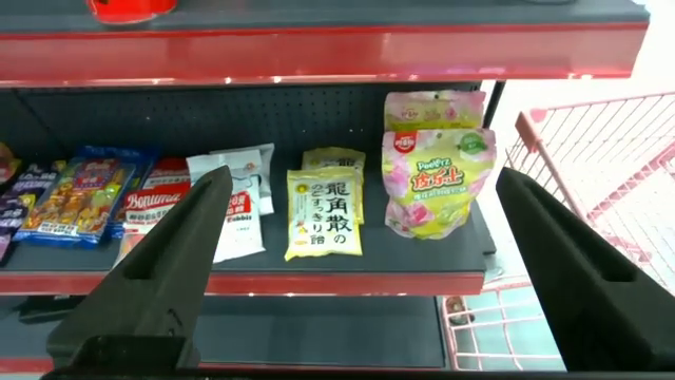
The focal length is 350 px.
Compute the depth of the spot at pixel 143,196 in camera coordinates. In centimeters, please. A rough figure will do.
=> 65 cm.
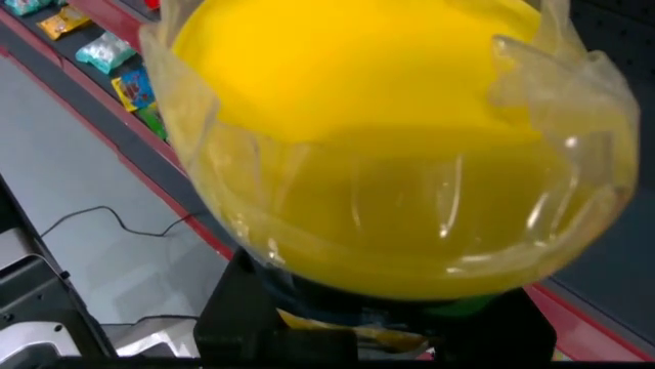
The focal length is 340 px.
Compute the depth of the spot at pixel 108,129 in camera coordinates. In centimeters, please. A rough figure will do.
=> 130 cm.
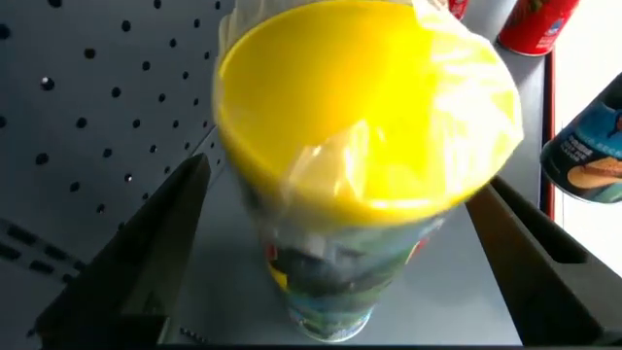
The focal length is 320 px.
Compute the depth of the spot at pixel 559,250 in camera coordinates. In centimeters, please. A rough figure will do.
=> 9 cm.
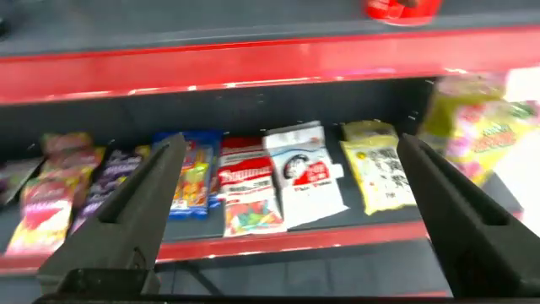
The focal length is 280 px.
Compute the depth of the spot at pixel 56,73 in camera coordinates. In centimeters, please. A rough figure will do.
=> 25 cm.
